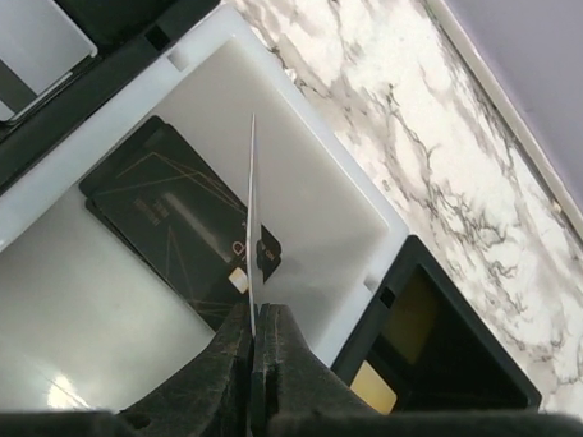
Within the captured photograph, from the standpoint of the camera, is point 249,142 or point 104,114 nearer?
point 104,114

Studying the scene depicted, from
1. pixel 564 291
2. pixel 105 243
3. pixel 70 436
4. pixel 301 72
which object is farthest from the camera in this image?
pixel 564 291

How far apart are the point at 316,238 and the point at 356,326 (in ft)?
0.197

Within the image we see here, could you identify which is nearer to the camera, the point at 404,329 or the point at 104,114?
the point at 104,114

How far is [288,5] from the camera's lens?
33.3cm

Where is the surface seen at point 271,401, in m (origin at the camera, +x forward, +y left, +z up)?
(0.081, 0.003, -0.027)

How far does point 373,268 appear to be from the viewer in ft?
0.747

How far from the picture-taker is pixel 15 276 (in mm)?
218

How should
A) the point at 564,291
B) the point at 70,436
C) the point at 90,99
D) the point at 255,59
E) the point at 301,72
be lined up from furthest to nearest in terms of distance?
the point at 564,291 > the point at 301,72 > the point at 255,59 > the point at 90,99 > the point at 70,436

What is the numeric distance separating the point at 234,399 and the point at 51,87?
196 mm

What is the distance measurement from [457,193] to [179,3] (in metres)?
0.260

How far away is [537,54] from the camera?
17.01 inches

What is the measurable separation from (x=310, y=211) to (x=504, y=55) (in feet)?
0.928

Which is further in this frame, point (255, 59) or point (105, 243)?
point (105, 243)

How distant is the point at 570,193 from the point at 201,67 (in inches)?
15.61

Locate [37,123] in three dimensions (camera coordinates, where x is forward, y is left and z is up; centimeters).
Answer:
(16.2, 7.4, 2.8)

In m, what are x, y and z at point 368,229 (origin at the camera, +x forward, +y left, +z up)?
(0.239, -0.033, -0.005)

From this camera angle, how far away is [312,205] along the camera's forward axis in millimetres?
248

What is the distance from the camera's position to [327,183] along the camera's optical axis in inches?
9.19

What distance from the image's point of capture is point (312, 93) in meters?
0.332

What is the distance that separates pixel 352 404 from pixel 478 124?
38.3 cm

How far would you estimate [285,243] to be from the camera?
0.930 ft

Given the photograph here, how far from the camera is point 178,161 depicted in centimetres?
26.4
